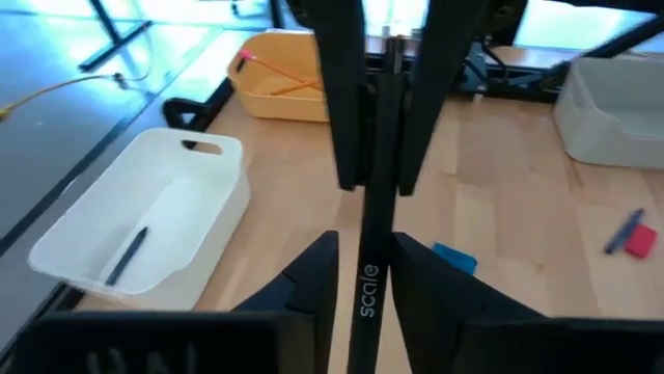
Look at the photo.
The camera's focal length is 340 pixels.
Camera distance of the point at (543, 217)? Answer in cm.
40
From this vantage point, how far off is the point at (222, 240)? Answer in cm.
38
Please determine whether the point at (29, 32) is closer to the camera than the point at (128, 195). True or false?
False
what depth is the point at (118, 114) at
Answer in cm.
195
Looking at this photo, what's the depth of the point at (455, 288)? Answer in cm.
7
